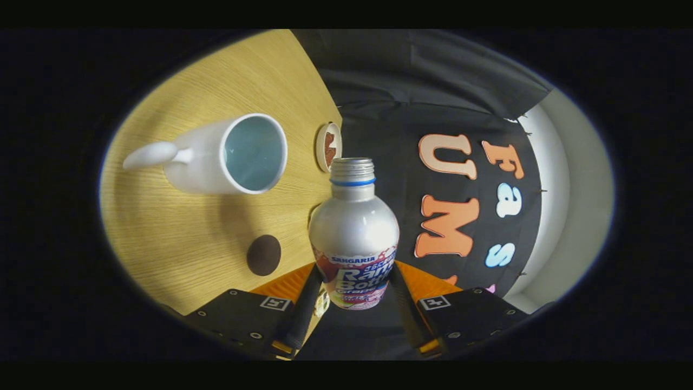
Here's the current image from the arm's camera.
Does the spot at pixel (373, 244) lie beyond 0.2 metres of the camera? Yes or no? No
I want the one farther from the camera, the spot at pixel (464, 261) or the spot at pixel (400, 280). spot at pixel (464, 261)
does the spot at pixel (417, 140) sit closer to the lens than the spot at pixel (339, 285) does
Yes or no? No
